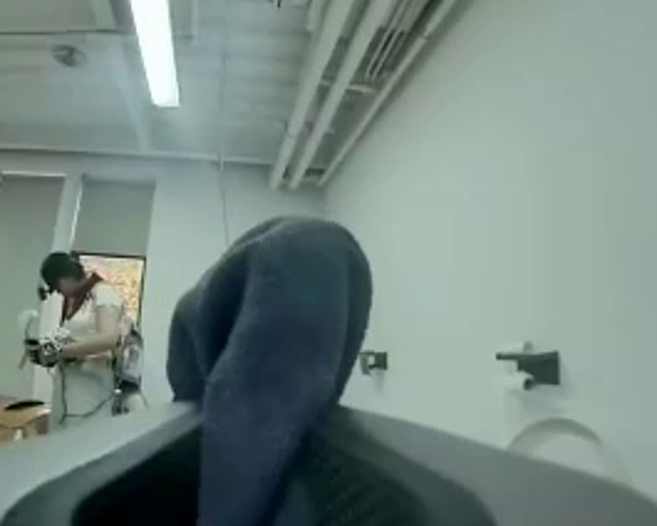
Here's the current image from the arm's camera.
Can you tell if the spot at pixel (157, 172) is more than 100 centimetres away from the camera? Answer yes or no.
Yes.
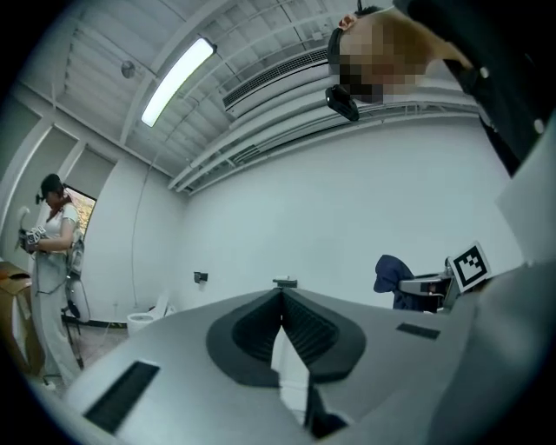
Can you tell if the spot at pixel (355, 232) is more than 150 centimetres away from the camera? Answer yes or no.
No.
